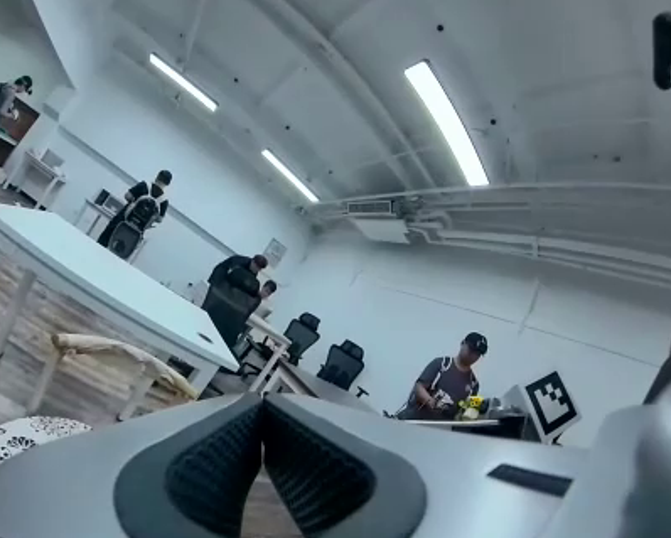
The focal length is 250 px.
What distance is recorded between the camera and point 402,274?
3956mm

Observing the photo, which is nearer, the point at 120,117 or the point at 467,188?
the point at 467,188

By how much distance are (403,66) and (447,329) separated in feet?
9.61

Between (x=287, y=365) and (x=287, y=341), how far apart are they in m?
1.42

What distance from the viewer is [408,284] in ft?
12.44

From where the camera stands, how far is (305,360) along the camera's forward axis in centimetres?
405.5

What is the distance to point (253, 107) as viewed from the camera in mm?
3453

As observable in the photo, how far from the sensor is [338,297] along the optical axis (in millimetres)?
4470

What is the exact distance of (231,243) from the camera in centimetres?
479.0

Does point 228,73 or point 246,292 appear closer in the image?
point 246,292

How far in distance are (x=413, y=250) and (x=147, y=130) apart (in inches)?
198.17

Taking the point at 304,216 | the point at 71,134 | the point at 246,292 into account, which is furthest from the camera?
the point at 304,216

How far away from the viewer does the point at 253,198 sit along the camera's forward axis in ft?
16.06

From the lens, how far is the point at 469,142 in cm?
194.9

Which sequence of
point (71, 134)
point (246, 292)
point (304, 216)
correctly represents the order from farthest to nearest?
point (304, 216), point (71, 134), point (246, 292)

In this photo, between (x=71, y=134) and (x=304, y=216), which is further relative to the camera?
(x=304, y=216)

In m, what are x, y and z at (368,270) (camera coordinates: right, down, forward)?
(0.553, 0.028, 4.407)

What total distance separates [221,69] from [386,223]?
3430 mm

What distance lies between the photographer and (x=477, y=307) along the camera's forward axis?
3.02m

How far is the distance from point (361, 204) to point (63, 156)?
17.331 feet

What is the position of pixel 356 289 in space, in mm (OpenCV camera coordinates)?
(352, 334, 4327)

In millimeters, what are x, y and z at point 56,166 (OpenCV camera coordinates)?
(-4384, -1774, 2373)

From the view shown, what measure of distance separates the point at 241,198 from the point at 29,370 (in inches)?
180.88
